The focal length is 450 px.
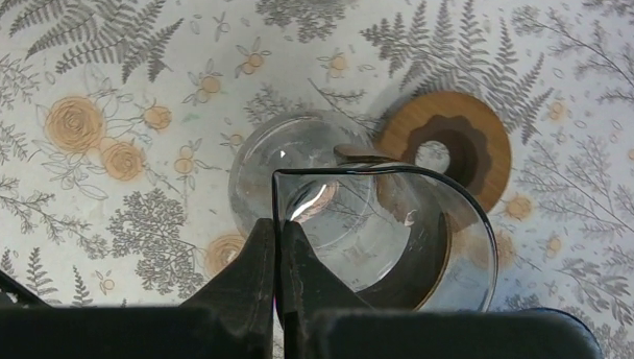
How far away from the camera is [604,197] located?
38.2 centimetres

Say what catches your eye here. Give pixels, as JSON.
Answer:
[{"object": "glass vessel", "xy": [359, 221]}]

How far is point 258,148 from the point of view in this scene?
32.6cm

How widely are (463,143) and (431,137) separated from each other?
0.024 m

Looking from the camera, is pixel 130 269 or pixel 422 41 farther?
pixel 422 41

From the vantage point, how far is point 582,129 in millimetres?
373

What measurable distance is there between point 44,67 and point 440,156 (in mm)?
294

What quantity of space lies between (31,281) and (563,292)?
413 millimetres

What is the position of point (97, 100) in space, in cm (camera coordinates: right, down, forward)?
(-15.4, -5.5, 30.3)

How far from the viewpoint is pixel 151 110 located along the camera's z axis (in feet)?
1.020

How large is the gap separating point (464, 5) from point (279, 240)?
0.293 m

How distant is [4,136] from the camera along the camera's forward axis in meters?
0.294

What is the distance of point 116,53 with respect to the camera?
30.3 centimetres

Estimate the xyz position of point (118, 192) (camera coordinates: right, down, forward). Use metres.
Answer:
(-0.142, 0.009, 0.312)

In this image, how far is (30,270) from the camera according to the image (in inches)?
12.03

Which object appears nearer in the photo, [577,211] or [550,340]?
[550,340]

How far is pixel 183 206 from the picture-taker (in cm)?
32.1

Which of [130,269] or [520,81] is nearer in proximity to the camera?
[130,269]
